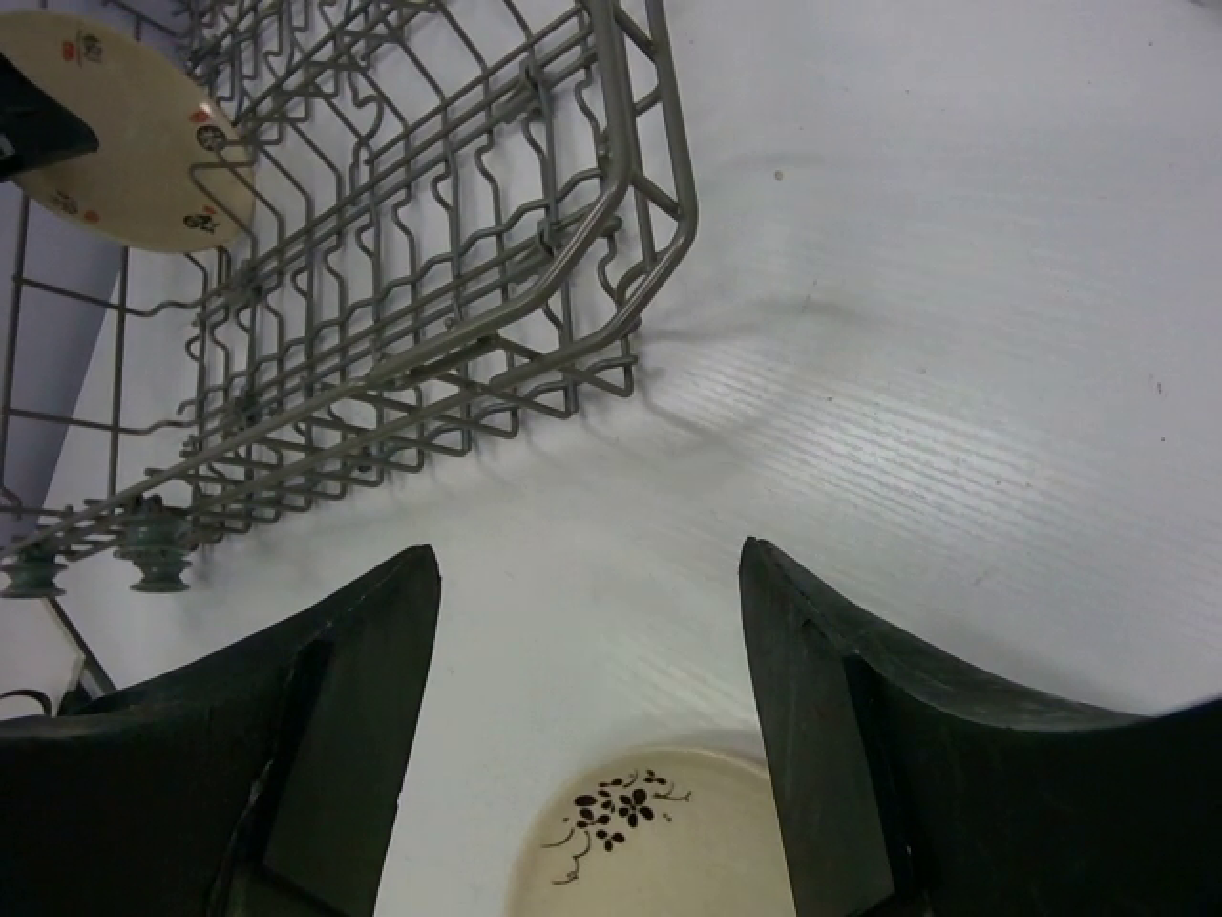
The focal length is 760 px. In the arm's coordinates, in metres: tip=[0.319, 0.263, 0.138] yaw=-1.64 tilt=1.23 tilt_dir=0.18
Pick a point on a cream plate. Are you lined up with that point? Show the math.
Cream plate: pixel (134, 191)
Where the gripper would land if lowered vertically: (805, 603)
Gap right in the picture: about -0.354 m
Gap up in the picture: about 0.251 m
Picture right, in the arm's axes = (cos(yaw), sin(yaw)) = (cos(-1.64), sin(-1.64)) = (-0.069, -0.998)
Picture up, in the arm's axes = (-sin(yaw), cos(yaw)) = (0.998, -0.069)
Move = gap right * picture right + gap up * picture up = -0.354 * (-0.069, -0.998) + 0.251 * (0.998, -0.069) = (0.275, 0.336) m
New position = tip + move = (0.319, 0.263) + (0.275, 0.336) = (0.594, 0.599) m
Distance to move = sqrt(0.275^2 + 0.336^2) = 0.434 m
Lined up (within 0.02 m)? 0.434 >= 0.02, so no
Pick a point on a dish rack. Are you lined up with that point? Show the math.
Dish rack: pixel (447, 266)
Where the gripper would land if lowered vertically: (805, 603)
Gap right in the picture: about -0.156 m
Gap up in the picture: about 0.165 m
Picture right, in the arm's axes = (cos(yaw), sin(yaw)) = (cos(-1.64), sin(-1.64)) = (-0.069, -0.998)
Picture up, in the arm's axes = (-sin(yaw), cos(yaw)) = (0.998, -0.069)
Move = gap right * picture right + gap up * picture up = -0.156 * (-0.069, -0.998) + 0.165 * (0.998, -0.069) = (0.175, 0.144) m
New position = tip + move = (0.319, 0.263) + (0.175, 0.144) = (0.494, 0.407) m
Distance to move = sqrt(0.175^2 + 0.144^2) = 0.227 m
Lined up (within 0.02 m)? 0.227 >= 0.02, so no
